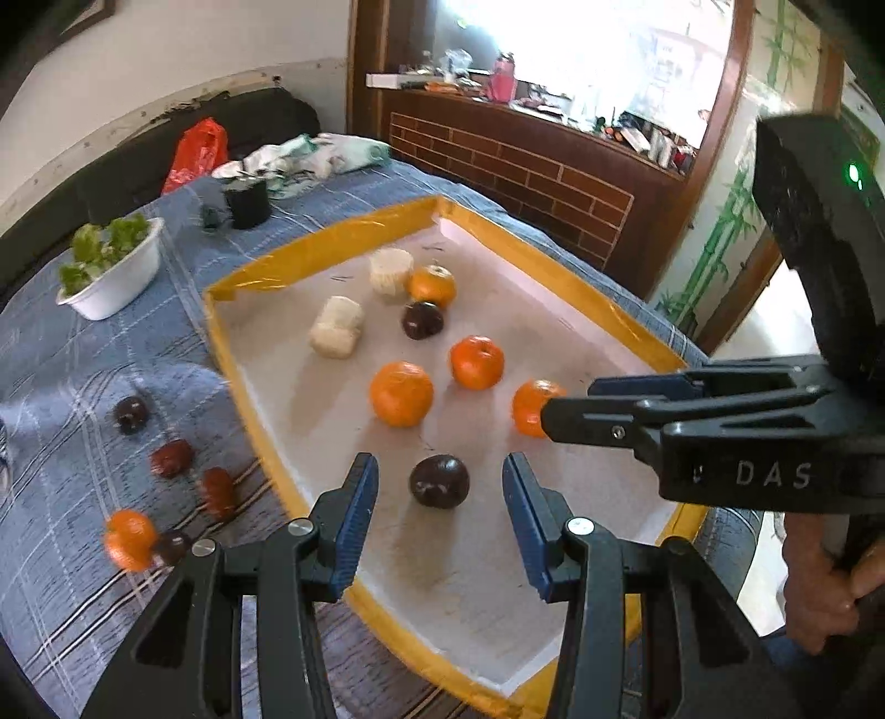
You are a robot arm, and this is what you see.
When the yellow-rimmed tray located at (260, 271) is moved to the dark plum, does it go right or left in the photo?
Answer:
right
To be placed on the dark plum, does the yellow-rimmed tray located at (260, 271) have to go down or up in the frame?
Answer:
down
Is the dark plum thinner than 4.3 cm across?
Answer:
yes
